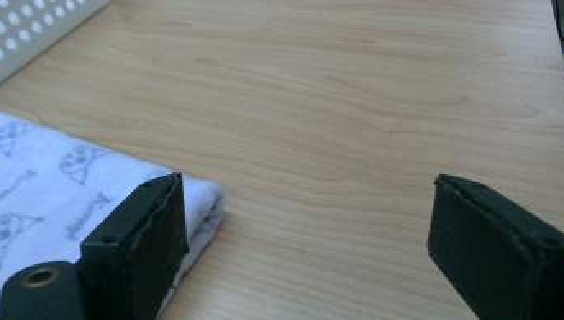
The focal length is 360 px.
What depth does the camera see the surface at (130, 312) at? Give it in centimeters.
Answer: 6.7cm.
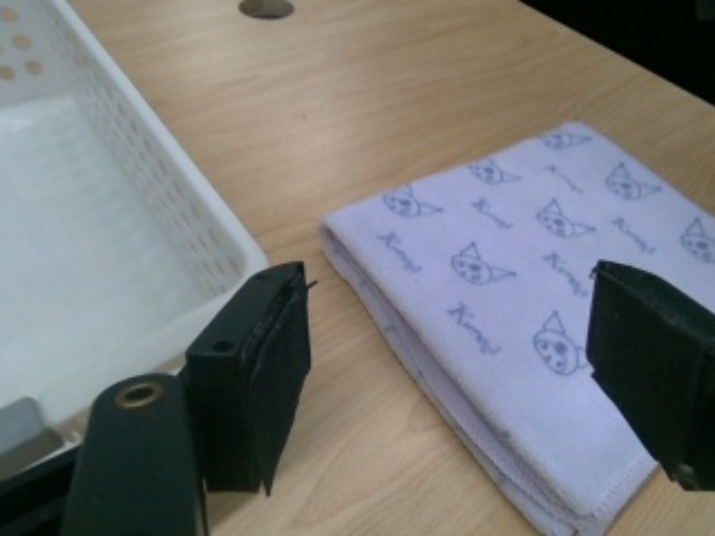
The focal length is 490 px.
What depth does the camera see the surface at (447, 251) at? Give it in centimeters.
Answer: 23.2cm.
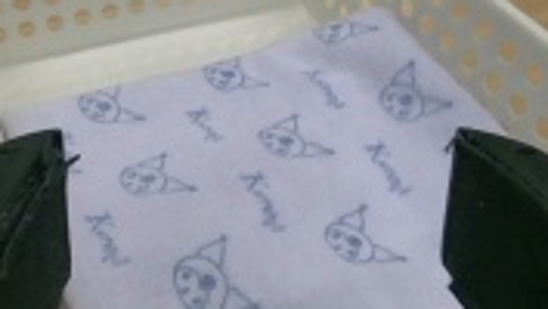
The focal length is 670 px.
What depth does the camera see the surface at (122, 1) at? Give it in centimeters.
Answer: 34.7cm.
